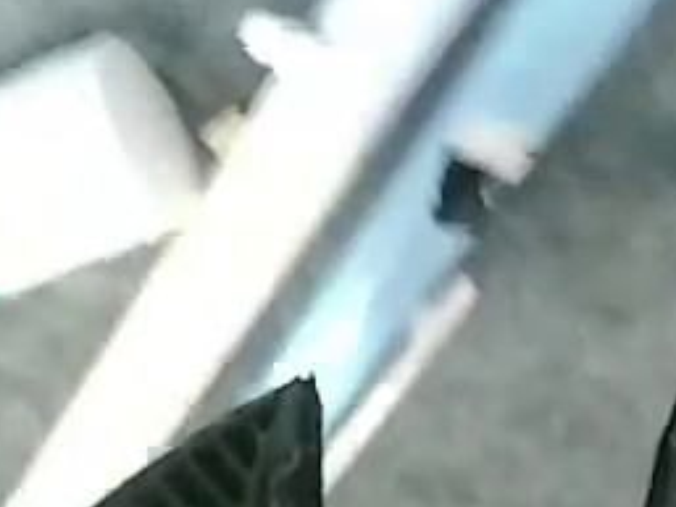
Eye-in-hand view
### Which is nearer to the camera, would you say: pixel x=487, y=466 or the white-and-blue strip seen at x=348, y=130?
The white-and-blue strip seen at x=348, y=130.

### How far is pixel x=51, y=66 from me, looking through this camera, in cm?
Roughly 12.1 centimetres.

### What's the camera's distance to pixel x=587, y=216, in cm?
Roughly 13.4 centimetres.

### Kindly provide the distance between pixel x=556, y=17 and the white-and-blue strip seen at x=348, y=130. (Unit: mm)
Roughly 23 millimetres.

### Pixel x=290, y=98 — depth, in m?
Roughly 0.120 metres.

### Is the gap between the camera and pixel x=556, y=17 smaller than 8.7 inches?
Yes.

